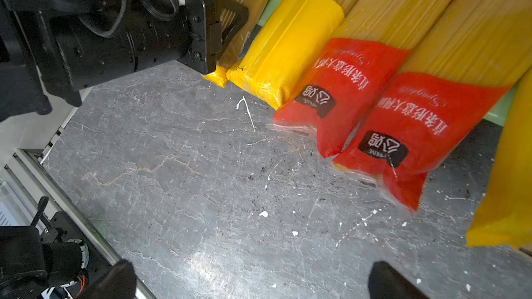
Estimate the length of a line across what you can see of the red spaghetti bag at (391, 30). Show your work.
Real span ≈ 7.4 cm
Opposite edges: (355, 4), (413, 47)
Span in pixels = √((413 − 355)² + (47 − 4)²) = 72 px
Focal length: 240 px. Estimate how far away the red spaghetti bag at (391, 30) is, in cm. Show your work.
Depth = focal length × real span ÷ span in pixels = 240 × 7.4 ÷ 72 = 24.7 cm
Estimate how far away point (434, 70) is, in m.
0.212
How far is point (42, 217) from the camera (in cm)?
45.7
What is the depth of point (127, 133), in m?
0.484
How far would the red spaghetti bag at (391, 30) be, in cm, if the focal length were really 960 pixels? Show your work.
Depth = focal length × real span ÷ span in pixels = 960 × 7.4 ÷ 72 = 98.7 cm
